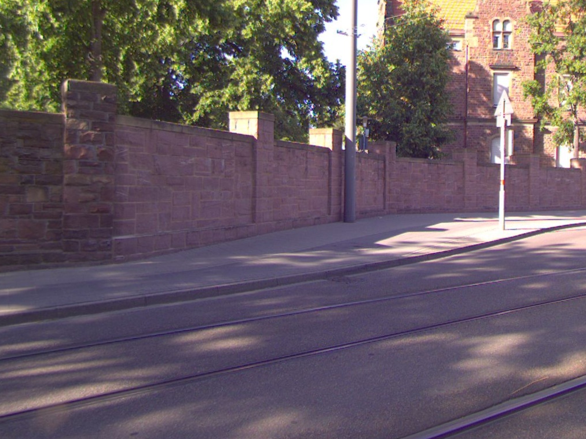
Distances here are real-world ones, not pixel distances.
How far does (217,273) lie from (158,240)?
239cm

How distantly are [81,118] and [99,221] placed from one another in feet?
5.17

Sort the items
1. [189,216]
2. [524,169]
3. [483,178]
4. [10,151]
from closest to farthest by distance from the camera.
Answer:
1. [10,151]
2. [189,216]
3. [483,178]
4. [524,169]

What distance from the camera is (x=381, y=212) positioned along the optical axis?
19.4 m

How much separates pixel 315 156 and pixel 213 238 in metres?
5.20

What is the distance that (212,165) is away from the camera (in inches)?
465

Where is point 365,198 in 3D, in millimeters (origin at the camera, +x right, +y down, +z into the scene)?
(2504, -716, 19489)

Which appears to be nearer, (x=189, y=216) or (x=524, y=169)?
(x=189, y=216)

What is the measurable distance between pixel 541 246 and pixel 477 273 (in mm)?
4353

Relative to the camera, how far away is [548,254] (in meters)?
11.1

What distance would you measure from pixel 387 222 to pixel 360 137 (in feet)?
29.8

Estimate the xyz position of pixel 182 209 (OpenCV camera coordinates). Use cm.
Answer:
(-206, -20, 1106)

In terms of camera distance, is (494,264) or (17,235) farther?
(494,264)

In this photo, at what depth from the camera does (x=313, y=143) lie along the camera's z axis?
1577 cm

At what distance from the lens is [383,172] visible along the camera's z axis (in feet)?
68.1

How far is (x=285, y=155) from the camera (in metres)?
14.4

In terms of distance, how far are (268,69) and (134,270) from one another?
2576cm

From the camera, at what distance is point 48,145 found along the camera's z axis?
9.10 meters

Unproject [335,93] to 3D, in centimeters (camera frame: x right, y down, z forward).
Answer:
(265, -742, 3447)

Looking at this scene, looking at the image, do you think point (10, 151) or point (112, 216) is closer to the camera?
point (10, 151)

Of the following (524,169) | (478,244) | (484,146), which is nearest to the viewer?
(478,244)

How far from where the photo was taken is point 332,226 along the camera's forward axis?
47.3ft

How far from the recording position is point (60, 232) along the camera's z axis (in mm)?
9193
